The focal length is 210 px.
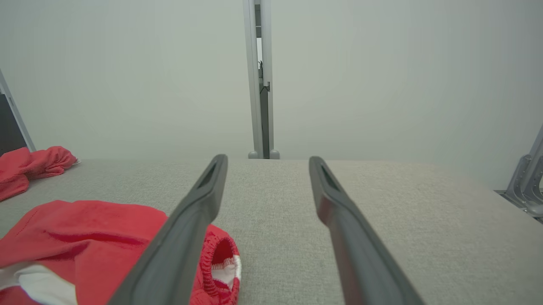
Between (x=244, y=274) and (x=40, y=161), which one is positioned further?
(x=40, y=161)

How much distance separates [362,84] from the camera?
686 millimetres

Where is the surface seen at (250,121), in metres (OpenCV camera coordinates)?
(-0.072, -0.104, 0.761)

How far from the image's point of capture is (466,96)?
2.176ft

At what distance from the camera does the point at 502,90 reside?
64.3 cm

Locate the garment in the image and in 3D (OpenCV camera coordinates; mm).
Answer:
(85, 237), at (-186, 88, 200)

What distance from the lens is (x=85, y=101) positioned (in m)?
0.77

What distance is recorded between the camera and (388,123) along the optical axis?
2.385ft

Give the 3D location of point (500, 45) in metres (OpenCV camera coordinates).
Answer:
(0.708, -0.324, 0.596)

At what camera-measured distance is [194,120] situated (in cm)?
77.2

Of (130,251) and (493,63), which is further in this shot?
(493,63)

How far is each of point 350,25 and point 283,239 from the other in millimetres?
659

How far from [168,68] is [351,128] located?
674 mm

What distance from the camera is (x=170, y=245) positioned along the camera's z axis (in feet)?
0.20

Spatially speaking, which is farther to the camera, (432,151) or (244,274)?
(432,151)

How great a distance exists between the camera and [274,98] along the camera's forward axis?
0.73 meters

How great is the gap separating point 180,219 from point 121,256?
0.546ft

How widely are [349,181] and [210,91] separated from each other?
0.57 metres
